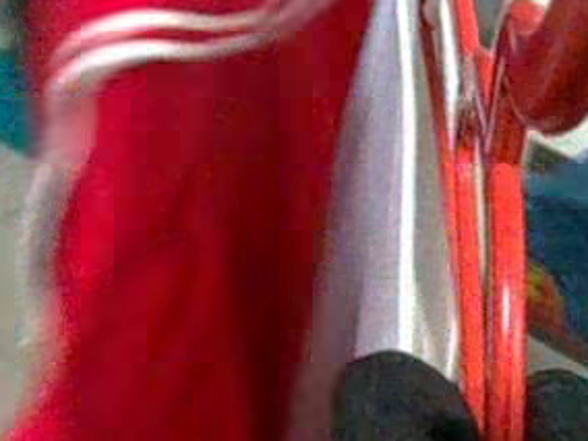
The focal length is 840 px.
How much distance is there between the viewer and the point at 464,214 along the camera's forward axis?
0.335 ft

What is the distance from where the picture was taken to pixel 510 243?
0.09 m

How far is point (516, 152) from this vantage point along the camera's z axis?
0.296 ft

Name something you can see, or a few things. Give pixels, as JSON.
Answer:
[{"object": "red hanger", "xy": [479, 162]}]

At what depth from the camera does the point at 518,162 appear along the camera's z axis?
3.65 inches

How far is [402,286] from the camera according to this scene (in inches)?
4.19

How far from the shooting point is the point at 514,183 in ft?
0.30
